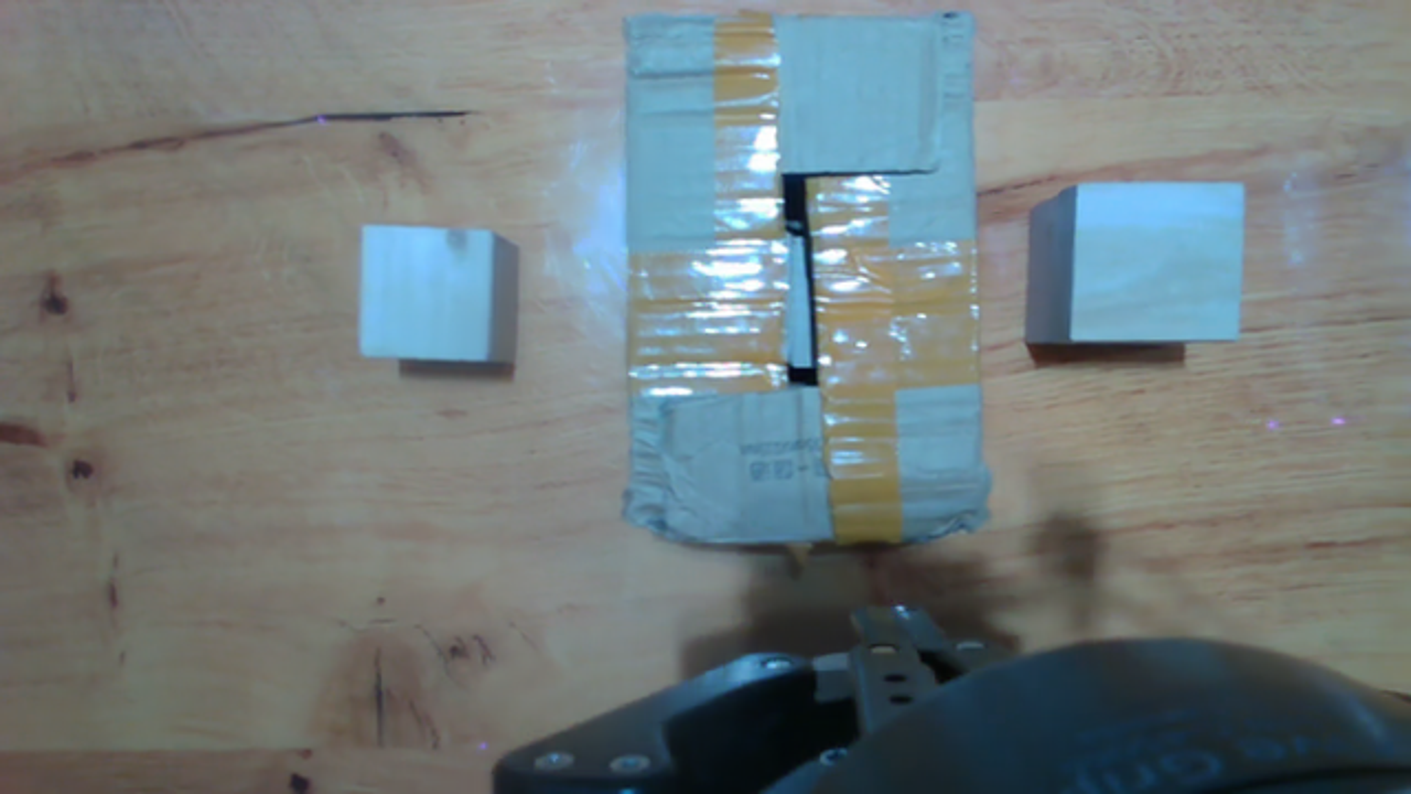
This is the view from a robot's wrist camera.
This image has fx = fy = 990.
Input: What's the z-distance of the spare cube near (437, 296) from the camera? (Unit: inches) Roughly is fine. Reply in plain English.
Output: About 15 inches from the camera.
Input: Which would the camera see as farther away: the wooden cube near (1136, 263) or the cardboard box near (799, 287)? Reply in plain English.
Output: The wooden cube is further.
Input: With the gripper opened to 4 inches, will the spare cube near (437, 296) fit between the fingers? True or false?
Output: True.
